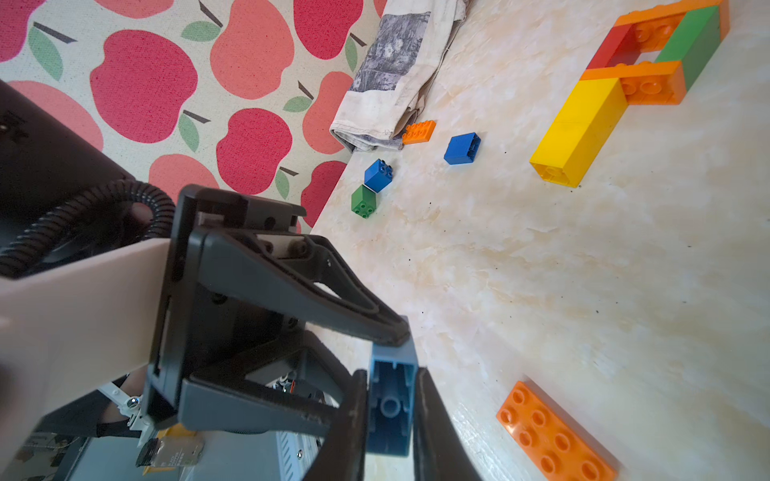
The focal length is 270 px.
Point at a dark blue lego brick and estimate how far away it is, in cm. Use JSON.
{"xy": [463, 144], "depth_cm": 34.4}
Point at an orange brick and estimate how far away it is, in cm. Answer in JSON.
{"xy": [651, 82], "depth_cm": 20.1}
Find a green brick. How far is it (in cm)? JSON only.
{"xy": [694, 42], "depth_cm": 18.5}
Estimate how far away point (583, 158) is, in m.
0.23
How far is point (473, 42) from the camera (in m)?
0.45
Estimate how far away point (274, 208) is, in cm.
13.0
